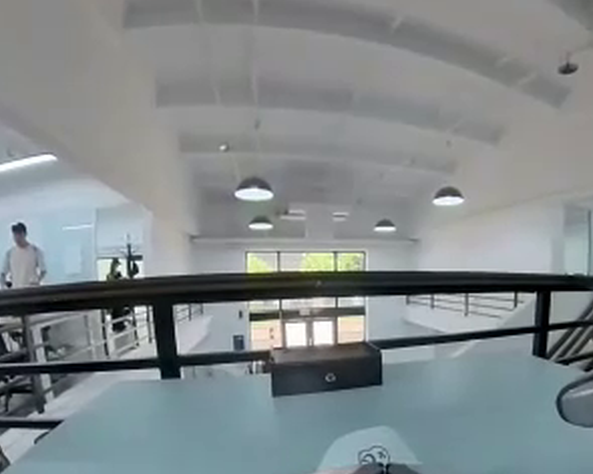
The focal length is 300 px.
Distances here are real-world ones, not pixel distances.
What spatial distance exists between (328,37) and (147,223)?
368.6cm

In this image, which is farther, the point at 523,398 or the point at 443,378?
the point at 443,378

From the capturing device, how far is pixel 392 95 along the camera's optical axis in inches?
170.60

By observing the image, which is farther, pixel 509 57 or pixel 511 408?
pixel 509 57

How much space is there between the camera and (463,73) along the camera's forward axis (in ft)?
12.192

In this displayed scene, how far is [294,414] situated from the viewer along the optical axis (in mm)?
492

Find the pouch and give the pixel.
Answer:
(366,456)

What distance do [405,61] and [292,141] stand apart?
2.242m

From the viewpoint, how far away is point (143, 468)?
343 mm

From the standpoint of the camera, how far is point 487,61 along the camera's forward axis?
3.391 metres

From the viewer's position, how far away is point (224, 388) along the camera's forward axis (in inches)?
25.50

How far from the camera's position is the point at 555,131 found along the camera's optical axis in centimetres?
381.9

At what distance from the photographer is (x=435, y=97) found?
4225 millimetres

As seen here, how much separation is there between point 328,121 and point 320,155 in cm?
66.9

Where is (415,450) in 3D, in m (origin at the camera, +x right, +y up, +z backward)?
(0.152, -0.292, -0.326)

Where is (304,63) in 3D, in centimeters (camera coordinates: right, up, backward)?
(1.6, 228.0, -398.0)

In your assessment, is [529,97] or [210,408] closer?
[210,408]

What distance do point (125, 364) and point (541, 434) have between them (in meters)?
1.025
